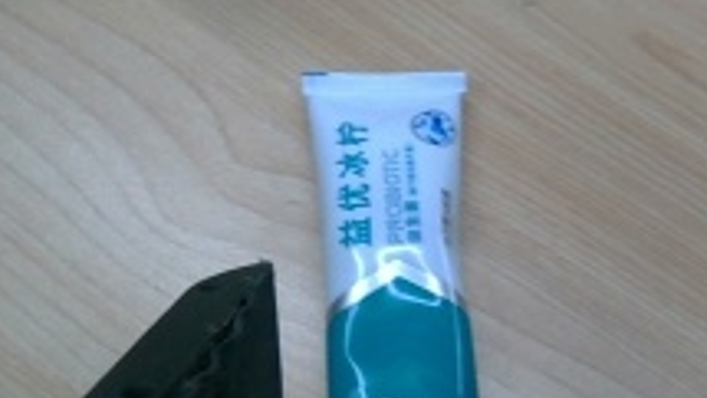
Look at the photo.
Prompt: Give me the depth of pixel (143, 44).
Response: Around 227 millimetres.

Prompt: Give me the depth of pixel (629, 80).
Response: Around 213 millimetres.

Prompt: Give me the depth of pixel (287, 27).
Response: Around 227 millimetres.

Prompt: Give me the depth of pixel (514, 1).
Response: Around 228 millimetres.

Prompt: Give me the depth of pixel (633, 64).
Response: Around 216 millimetres.

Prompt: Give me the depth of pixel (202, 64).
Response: Around 223 millimetres.

